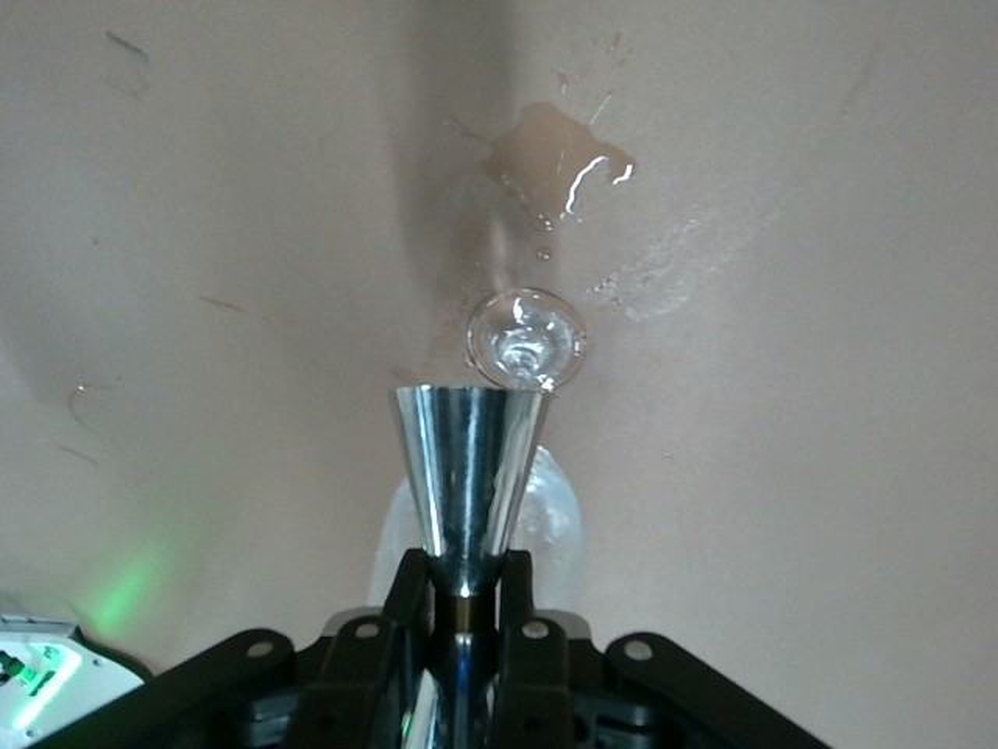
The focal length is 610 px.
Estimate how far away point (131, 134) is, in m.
0.309
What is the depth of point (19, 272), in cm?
37.4
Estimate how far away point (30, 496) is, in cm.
52.3
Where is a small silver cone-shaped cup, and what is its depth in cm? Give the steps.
Position in the image: (470, 437)
Edge pixels: (465, 597), (471, 388)
Apparent span = √((471 − 465)² + (597 − 388)²) = 209 px
Real span ≈ 4.8 cm
Depth = focal length × real span ÷ apparent span = 610 × 4.8 ÷ 209 = 14.0 cm
